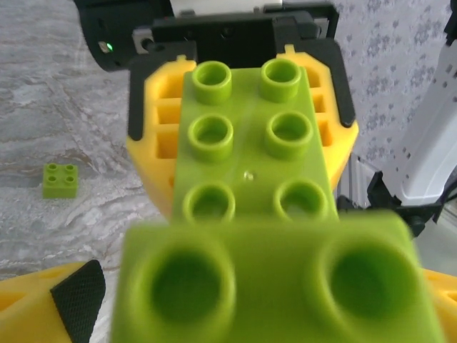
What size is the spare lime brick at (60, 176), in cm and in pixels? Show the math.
Actual size ≈ 3.6 cm
Edges: (60, 164), (60, 198)
Apparent size = 198 − 164 = 34 px
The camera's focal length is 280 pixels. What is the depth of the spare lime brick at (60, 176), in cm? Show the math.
Depth = focal length × actual size / apparent size = 280 × 3.6 / 34 = 29.6 cm
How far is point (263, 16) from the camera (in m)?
0.119
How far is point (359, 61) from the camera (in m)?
0.613
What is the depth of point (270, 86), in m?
0.063
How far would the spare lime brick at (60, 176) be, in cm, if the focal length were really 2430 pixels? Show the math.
Depth = focal length × actual size / apparent size = 2430 × 3.6 / 34 = 257.3 cm
